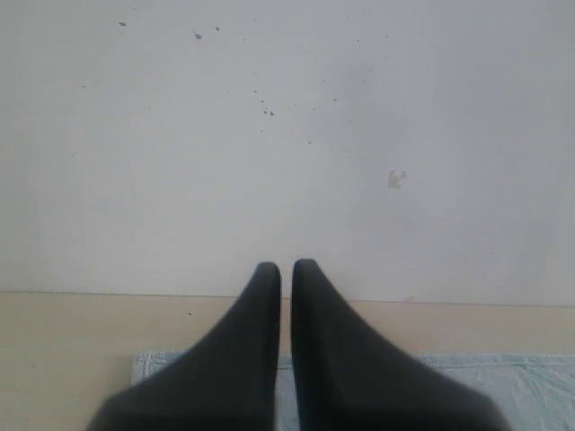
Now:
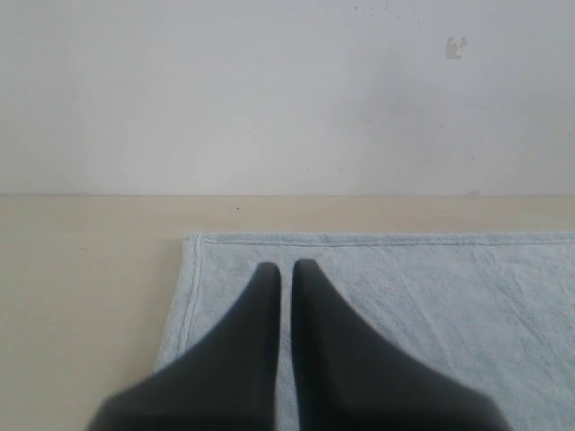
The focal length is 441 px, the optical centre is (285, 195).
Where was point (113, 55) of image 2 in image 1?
[78, 170]
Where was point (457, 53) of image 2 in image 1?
[398, 183]
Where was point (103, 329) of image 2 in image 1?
out of view
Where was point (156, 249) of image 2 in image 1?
[106, 369]
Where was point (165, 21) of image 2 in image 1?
[131, 145]
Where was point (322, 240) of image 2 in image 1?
hidden
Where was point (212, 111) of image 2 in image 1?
[171, 222]
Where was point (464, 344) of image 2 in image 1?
out of view
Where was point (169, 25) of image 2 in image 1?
[134, 148]
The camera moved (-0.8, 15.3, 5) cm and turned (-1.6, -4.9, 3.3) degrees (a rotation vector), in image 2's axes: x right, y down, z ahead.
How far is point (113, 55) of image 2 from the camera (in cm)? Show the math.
Same point in image 1: (78, 170)
Lens distortion: small
Without the rotation = (78, 170) rotated by (1.6, 4.9, -3.3) degrees = (121, 169)
Disparity in y = 169 - 55 = 114 px
Pixels from centre = 169 - 195 = -26 px
Depth = (focal length · move down - pixels from centre · move ahead) / disparity = (441 · 15.3 - (-26) · 5) / 114 = (6747.3 - (-130)) / 114 = 6877.3 / 114 = 60.3 cm
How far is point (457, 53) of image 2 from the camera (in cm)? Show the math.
Same point in image 1: (398, 183)
Lens distortion: small
Without the rotation = (398, 183) rotated by (1.6, 4.9, -3.3) degrees = (438, 162)
Disparity in y = 162 - 53 = 109 px
Pixels from centre = 162 - 195 = -33 px
Depth = (focal length · move down - pixels from centre · move ahead) / disparity = (441 · 15.3 - (-33) · 5) / 109 = (6747.3 - (-165)) / 109 = 6912.3 / 109 = 63.4 cm
